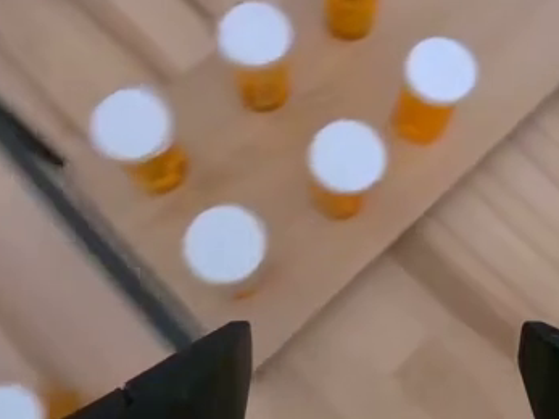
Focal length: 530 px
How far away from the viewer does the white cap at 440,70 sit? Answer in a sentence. The white cap at 440,70 is at a depth of 13.0 inches.
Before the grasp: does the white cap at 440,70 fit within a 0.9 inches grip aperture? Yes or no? no
